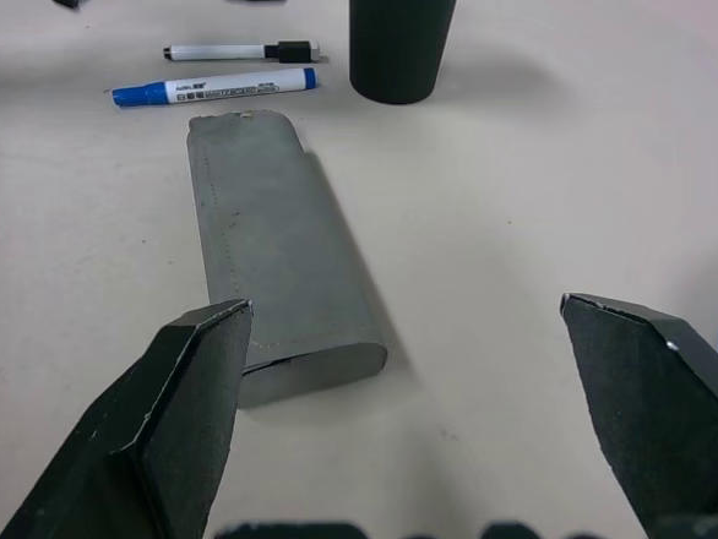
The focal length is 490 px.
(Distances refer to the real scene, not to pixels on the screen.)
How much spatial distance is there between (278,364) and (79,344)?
0.287ft

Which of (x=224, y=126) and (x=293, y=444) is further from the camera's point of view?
(x=224, y=126)

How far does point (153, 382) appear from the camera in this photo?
0.067m

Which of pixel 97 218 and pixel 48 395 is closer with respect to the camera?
pixel 48 395

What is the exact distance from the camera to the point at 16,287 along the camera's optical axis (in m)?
0.202

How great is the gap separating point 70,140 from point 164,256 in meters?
0.112

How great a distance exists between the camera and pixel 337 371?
174 millimetres

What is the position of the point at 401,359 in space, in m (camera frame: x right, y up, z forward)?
(0.017, -0.036, 0.192)

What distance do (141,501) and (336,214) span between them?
0.617 ft

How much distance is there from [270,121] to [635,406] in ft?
0.699

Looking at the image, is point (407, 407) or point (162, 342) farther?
point (407, 407)

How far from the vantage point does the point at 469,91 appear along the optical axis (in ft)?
1.081

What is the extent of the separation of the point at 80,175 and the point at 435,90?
0.225 meters

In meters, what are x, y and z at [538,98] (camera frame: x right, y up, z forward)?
(0.123, 0.118, 0.331)

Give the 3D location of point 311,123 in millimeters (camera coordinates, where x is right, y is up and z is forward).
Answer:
(-29, 89, 291)

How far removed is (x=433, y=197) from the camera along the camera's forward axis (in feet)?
0.835

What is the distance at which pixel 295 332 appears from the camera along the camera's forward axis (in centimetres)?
16.5

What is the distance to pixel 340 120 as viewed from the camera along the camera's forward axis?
0.295 meters

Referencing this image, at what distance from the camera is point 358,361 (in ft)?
0.565

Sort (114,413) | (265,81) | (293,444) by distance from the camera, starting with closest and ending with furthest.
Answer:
(114,413)
(293,444)
(265,81)

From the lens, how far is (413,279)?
21.8cm

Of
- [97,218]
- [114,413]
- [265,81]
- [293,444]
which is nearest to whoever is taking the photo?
[114,413]

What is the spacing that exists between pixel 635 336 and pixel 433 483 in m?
0.106
